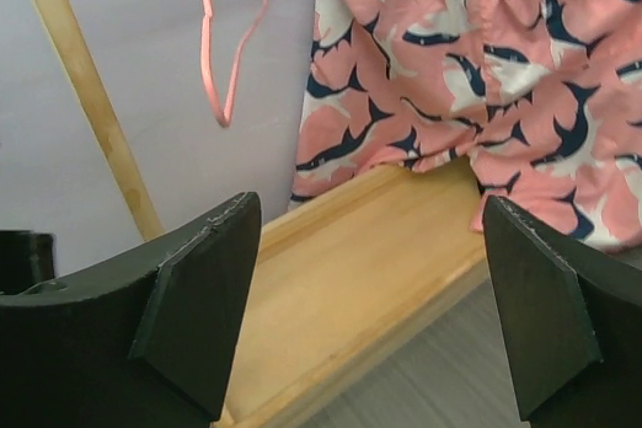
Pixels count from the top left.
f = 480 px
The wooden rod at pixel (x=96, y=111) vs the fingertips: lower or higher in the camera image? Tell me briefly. The wooden rod at pixel (x=96, y=111) is higher in the camera image.
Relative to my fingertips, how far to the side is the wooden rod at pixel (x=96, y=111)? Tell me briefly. Estimate: 19.0 cm left.
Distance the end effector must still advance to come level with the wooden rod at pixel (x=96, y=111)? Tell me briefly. About 14.6 cm, forward only.
